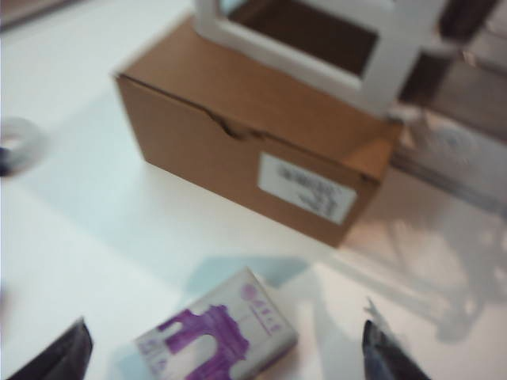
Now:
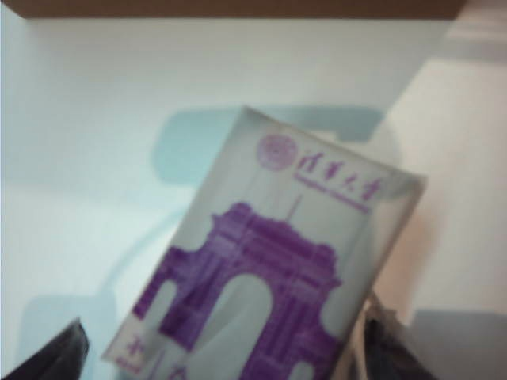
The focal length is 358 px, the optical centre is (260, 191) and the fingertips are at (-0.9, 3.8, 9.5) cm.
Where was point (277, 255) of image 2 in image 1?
[226, 334]
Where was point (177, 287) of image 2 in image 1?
[182, 326]
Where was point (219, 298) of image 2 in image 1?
[195, 339]
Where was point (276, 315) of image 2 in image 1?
[214, 358]
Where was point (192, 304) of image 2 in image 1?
[184, 336]
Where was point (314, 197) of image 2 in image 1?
[253, 318]
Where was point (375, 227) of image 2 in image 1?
[270, 343]
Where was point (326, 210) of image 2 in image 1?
[254, 326]
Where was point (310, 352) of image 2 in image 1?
out of view
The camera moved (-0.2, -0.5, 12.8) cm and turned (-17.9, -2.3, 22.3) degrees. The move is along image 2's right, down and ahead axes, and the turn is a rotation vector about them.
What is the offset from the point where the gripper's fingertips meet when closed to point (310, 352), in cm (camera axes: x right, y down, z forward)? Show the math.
Match in image 1: out of view, so can't triangulate
Depth ≈ 8.1 cm
Right of the camera = (x − centre x) × depth / focal length = (310 − 260) × 8.1 / 358 = 1.1 cm
Down from the camera = (y − centre y) × depth / focal length = (352 − 191) × 8.1 / 358 = 3.6 cm
From the fingertips = (right, down, depth) − fingertips = (1.1, 3.6, 8.1) − (-0.9, 3.8, 9.5) = (2.0, -0.2, -1.4) cm
Is that point where the fingertips would close? maybe
